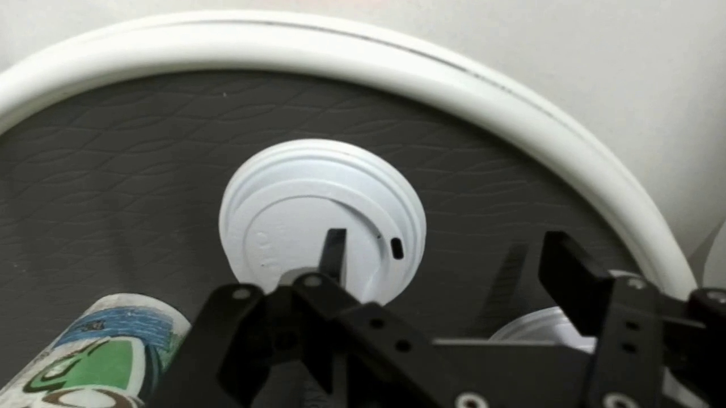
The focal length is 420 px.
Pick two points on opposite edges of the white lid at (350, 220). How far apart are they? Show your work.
Actual size: about 8.7 cm
Edge pixels: (221, 207), (426, 229)
Apparent size = sqrt((426 - 221)^2 + (229 - 207)^2) = 206 px
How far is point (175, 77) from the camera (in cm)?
15.8
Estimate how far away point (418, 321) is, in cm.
21.6
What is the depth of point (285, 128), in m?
0.166
